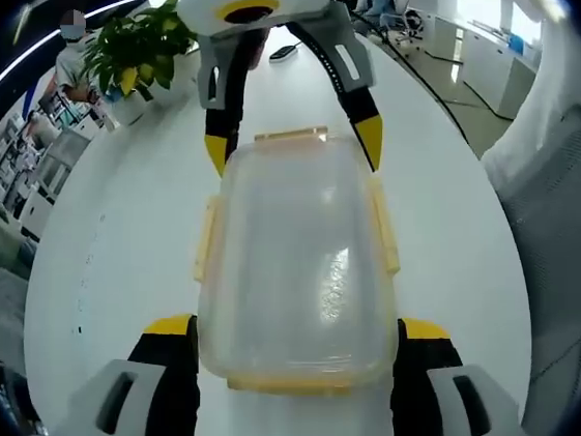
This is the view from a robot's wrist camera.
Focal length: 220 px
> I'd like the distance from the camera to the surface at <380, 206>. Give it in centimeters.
12.1
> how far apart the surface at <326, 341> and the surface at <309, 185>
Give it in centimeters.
9.8
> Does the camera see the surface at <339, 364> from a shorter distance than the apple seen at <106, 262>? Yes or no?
not in this picture
